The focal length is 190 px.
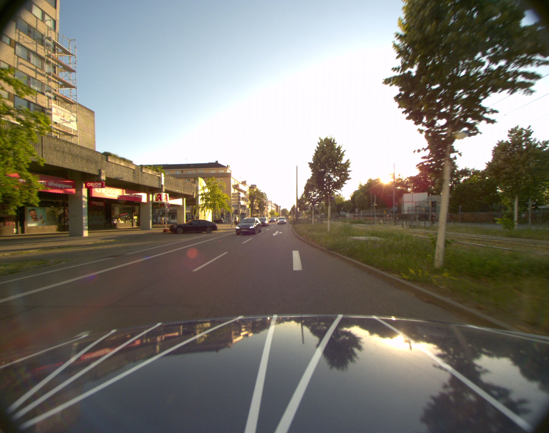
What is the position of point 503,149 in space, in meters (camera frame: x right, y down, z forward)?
(16.05, -4.87, 13.57)

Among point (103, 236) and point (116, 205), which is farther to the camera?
point (116, 205)

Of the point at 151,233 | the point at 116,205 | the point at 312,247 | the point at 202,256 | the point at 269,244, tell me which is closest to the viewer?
the point at 202,256

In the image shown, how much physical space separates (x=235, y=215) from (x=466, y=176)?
236 ft

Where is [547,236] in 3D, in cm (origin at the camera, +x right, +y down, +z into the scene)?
(1493, 98, 1059)

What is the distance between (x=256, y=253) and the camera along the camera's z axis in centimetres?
880

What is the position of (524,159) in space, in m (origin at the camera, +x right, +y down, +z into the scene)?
(16.27, -3.90, 12.62)

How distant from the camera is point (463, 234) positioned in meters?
14.0

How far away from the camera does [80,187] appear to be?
1504cm

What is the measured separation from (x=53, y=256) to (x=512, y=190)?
1075 inches

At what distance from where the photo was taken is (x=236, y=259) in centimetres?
761

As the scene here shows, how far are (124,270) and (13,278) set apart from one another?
306 cm

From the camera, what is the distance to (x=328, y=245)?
827 cm

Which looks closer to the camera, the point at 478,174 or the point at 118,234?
the point at 118,234

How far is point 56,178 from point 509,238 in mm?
29249

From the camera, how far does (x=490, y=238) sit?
38.2ft

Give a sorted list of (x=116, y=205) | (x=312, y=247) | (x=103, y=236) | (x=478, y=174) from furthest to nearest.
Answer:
(x=478, y=174)
(x=116, y=205)
(x=103, y=236)
(x=312, y=247)

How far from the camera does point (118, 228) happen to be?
2425cm

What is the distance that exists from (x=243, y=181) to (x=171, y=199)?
47741mm

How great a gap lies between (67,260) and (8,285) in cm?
335

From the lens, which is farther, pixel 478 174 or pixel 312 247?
pixel 478 174

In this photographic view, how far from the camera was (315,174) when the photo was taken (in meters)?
13.7

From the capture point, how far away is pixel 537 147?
40.9ft
